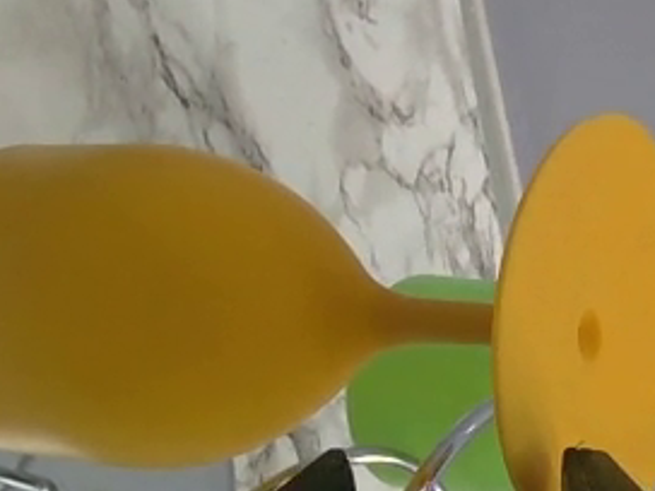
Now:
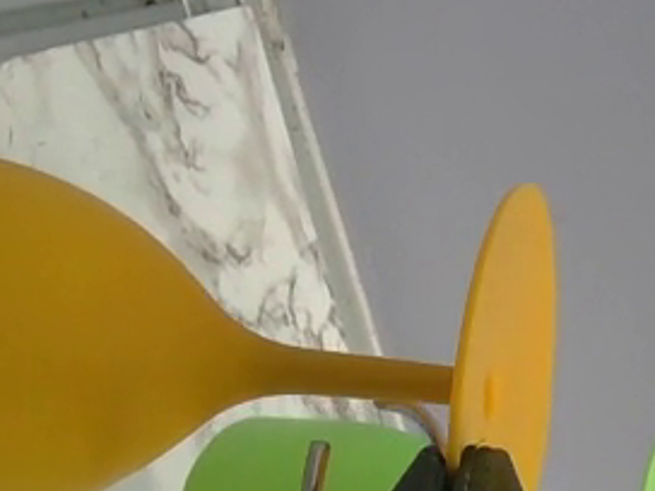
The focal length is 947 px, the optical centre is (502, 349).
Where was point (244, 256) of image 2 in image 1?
[407, 116]
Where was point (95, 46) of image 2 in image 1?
out of view
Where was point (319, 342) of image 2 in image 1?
[471, 213]
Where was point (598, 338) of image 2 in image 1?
out of view
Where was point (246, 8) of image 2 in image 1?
out of view
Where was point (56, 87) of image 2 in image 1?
out of view
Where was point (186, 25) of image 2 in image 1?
out of view
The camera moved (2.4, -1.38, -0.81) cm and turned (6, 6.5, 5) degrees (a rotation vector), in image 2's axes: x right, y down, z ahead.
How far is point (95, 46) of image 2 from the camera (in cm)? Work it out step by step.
Same point in image 1: out of view, so can't triangulate
Depth by eye ≈ 41.7 cm
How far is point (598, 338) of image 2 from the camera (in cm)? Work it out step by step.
Same point in image 1: out of view, so can't triangulate
Depth by eye ≈ 58.1 cm
